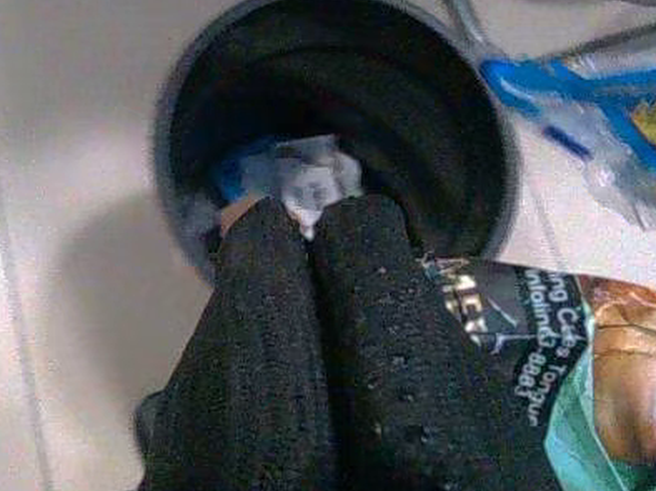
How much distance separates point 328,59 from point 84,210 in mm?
298

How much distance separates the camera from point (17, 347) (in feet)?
2.102

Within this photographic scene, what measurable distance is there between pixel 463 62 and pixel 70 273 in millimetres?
424

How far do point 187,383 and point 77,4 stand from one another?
0.746 m

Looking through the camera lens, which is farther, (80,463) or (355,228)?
(80,463)

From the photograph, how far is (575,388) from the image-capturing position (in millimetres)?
118

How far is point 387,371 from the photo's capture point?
6.4 cm

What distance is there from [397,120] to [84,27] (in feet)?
1.196

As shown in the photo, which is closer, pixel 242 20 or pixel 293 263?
pixel 293 263

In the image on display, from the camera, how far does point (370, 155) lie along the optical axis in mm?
671

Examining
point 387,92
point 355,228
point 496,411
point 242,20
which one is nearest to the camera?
point 496,411

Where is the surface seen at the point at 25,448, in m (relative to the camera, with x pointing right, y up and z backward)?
(-0.285, -0.192, -0.630)

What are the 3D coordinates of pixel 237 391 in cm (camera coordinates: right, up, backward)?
(-0.8, -1.3, -6.1)

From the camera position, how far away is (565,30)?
833mm

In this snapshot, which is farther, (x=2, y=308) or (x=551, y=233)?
(x=551, y=233)

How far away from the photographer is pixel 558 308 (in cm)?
12.3

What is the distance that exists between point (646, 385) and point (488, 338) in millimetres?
28

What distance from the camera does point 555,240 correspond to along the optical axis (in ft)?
2.577

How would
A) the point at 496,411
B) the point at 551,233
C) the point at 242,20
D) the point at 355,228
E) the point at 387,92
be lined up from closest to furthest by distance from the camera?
1. the point at 496,411
2. the point at 355,228
3. the point at 242,20
4. the point at 387,92
5. the point at 551,233

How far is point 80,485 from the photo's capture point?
635 millimetres

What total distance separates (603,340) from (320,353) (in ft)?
0.233

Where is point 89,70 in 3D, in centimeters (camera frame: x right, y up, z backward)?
(-25.7, 18.8, -69.7)

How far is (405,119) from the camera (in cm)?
59.8
